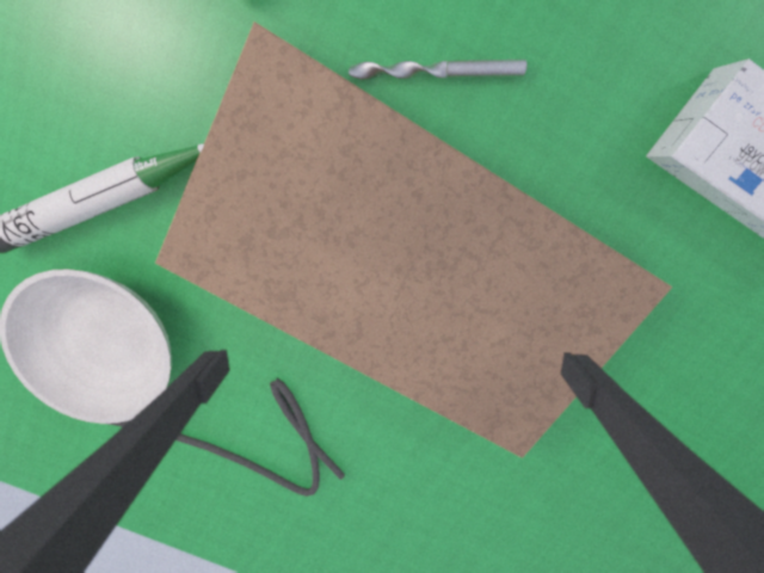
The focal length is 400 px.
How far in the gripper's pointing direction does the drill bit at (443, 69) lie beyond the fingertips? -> Around 0.124 meters
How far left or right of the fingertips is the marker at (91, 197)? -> Left 0.157 meters
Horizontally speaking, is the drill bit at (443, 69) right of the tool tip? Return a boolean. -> True
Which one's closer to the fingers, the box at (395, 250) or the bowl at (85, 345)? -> The box
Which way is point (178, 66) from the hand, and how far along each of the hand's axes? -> Left 0.110 meters, up 0.091 meters, forward 0.131 meters
